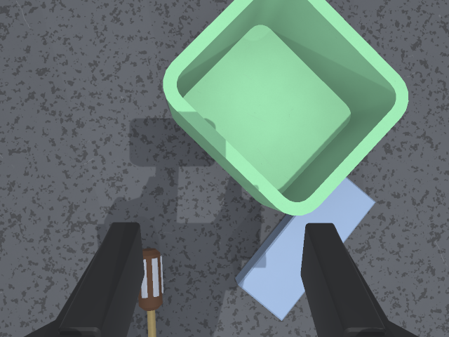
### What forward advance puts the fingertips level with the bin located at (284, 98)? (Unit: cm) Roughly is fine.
about 19 cm

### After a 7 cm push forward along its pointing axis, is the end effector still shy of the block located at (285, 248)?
yes

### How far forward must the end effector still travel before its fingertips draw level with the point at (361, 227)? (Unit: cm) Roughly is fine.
about 16 cm

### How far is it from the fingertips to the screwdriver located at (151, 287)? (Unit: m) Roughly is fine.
about 0.17 m

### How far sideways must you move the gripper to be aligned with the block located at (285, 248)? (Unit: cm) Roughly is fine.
4 cm to the right

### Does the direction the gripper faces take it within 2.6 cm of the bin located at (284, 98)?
no

